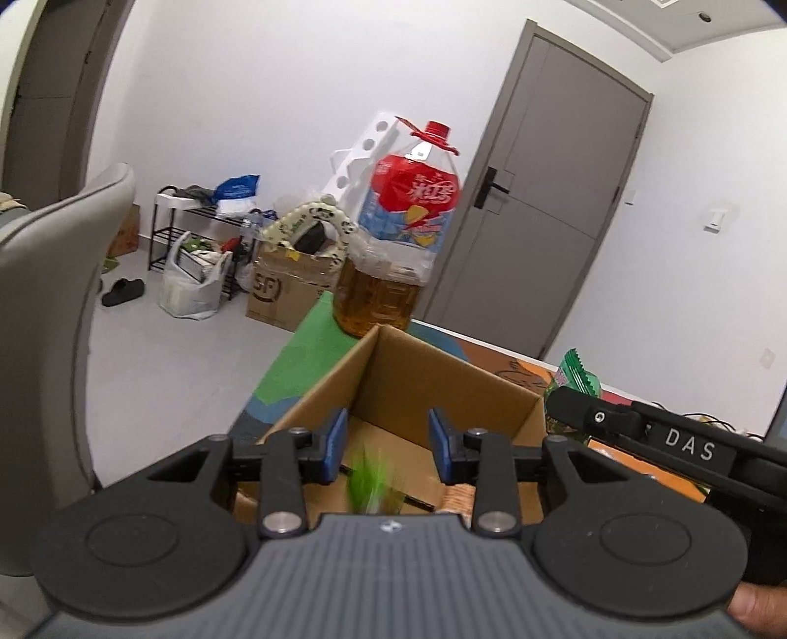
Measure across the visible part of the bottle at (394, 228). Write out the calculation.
True size ~ 10.8 cm
Endpoints: (359, 216), (440, 245)
Size in pixels = sqrt((440 - 359)**2 + (245 - 216)**2) = 86 px
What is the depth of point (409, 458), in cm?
30.4
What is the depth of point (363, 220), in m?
0.442
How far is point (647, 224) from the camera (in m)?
1.428
